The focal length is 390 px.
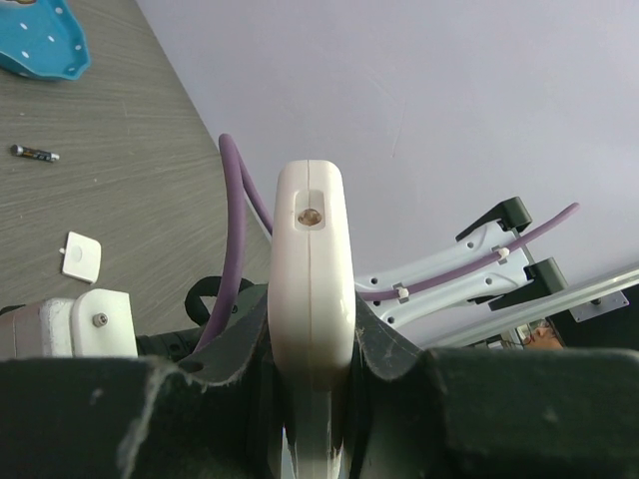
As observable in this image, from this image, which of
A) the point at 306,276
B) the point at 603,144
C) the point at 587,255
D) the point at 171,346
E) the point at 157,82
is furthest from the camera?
the point at 587,255

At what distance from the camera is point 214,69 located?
0.793m

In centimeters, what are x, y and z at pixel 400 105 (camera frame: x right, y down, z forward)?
(15.7, -26.7, 76.5)

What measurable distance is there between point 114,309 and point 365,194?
0.690 metres

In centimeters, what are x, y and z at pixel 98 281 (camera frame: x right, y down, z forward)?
(-22.3, 4.0, 38.9)

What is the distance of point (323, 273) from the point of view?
2.89 inches

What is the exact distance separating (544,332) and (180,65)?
107.6 cm

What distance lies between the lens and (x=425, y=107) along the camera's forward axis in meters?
0.759

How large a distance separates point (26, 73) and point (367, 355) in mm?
494

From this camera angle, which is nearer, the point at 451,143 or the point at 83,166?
the point at 83,166

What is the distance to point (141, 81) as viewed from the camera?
2.081 ft

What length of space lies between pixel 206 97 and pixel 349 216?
0.388m

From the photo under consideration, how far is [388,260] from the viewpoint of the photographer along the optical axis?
850 mm

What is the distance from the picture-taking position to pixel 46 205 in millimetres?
373

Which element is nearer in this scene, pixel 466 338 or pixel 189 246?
pixel 189 246

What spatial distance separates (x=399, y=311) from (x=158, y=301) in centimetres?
28.9

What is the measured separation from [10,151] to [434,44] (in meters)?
0.684

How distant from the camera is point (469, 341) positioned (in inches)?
33.50

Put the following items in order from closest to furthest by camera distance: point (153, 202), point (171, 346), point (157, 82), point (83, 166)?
point (171, 346)
point (83, 166)
point (153, 202)
point (157, 82)

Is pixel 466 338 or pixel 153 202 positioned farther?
pixel 466 338

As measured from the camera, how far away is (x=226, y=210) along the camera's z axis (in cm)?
71.5

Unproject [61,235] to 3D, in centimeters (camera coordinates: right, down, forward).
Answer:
(-24.9, -0.6, 37.4)

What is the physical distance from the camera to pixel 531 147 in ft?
2.464
